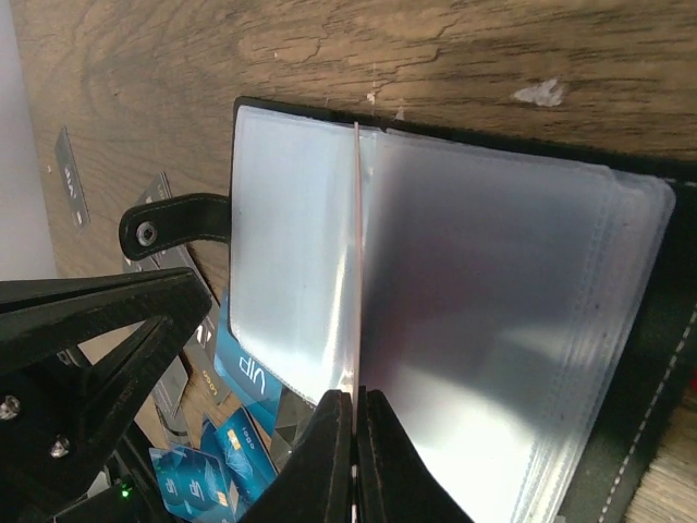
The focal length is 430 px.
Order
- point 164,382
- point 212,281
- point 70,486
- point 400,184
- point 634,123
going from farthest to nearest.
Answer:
point 164,382, point 212,281, point 70,486, point 400,184, point 634,123

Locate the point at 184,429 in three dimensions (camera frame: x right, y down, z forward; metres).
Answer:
(-0.110, 0.114, 0.287)

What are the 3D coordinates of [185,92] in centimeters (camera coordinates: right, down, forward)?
(-7.6, -8.0, 19.8)

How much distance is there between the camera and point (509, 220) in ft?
0.29

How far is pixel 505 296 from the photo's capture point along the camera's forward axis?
9.3 cm

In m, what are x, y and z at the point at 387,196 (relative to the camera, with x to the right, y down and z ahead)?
(0.011, -0.017, 0.111)

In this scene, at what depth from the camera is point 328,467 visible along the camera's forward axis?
0.06 m

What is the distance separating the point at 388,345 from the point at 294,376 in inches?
2.03

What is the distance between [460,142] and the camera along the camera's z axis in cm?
10.4

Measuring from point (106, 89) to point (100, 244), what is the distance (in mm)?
132

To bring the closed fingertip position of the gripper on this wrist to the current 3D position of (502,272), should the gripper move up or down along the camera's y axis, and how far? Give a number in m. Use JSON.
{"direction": "up", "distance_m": 0.032}

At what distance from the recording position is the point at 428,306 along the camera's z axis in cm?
10.8

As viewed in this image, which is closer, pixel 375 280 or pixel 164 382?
pixel 375 280

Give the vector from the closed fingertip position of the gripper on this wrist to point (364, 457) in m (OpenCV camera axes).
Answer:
(0.001, -0.003, -0.026)

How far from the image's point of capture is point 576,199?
3.12 inches

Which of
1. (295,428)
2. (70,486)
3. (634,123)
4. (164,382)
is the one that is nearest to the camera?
(634,123)

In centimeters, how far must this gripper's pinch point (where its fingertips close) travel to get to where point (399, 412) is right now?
3.3

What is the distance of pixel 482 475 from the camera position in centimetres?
10.8

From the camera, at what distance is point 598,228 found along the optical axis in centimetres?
7.8

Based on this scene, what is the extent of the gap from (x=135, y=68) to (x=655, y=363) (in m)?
0.27

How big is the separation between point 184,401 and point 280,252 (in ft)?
0.59

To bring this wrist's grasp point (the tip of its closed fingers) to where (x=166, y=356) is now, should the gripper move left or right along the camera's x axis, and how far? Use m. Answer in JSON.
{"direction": "left", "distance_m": 0.065}

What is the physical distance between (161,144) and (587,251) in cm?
21.5

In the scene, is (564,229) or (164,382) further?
(164,382)

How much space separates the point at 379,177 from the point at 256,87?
7.6 cm

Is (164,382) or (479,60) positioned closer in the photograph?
(479,60)

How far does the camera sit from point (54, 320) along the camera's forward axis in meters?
0.12
